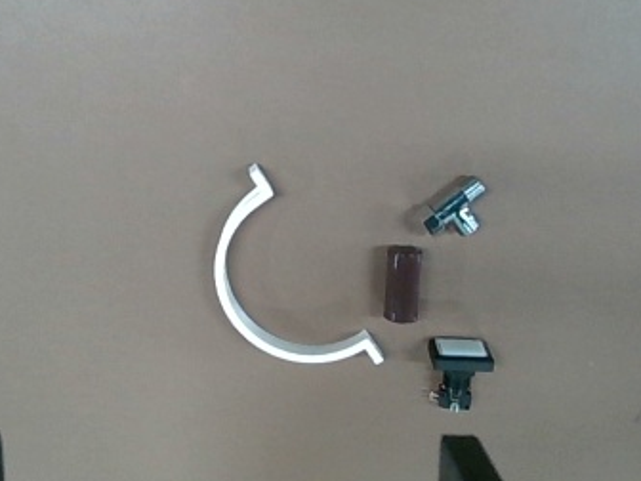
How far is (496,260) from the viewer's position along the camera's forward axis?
25.56 inches

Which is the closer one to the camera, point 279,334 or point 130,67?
point 130,67

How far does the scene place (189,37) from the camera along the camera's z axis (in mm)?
590

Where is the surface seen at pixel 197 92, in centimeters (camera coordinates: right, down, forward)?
(-10.2, -12.3, 60.2)

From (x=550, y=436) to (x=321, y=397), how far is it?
0.21m

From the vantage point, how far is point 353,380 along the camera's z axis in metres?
0.67

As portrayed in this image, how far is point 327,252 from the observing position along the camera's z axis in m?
0.64

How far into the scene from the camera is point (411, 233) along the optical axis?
0.64m

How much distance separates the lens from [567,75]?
2.005 ft

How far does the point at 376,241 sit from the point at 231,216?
0.414 ft

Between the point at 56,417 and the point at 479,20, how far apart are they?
509 mm

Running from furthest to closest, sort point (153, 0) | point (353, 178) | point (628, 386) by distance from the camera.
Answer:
point (628, 386), point (353, 178), point (153, 0)

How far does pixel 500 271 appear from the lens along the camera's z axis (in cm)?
65.2

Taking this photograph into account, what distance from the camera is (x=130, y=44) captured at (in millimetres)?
590

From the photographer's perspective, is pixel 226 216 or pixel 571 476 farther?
pixel 571 476

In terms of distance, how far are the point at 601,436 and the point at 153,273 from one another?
0.43 meters

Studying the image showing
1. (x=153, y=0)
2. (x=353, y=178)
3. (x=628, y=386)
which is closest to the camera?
(x=153, y=0)

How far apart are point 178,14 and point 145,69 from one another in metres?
0.05

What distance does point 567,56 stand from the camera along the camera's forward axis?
0.61 meters

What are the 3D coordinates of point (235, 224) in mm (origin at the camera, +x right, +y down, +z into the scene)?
(-71, -14, 614)

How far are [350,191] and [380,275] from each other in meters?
0.08

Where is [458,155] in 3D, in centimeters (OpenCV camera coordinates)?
(11.5, -7.2, 62.5)
